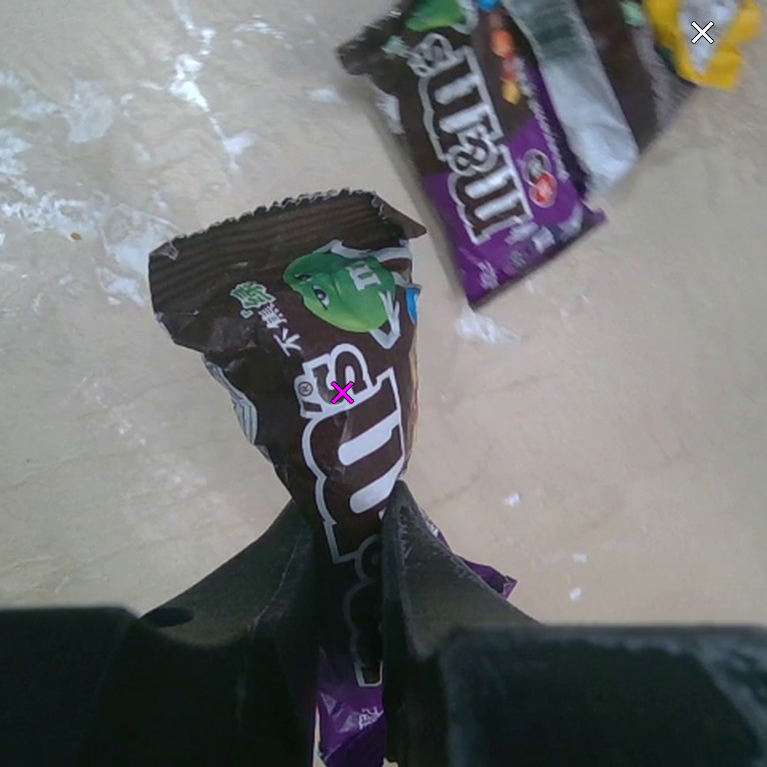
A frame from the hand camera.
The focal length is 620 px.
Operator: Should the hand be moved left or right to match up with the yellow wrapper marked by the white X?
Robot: right
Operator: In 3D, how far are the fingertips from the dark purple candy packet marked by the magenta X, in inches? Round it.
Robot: 2 inches
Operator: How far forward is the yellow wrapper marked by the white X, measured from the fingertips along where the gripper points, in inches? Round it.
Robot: 6 inches
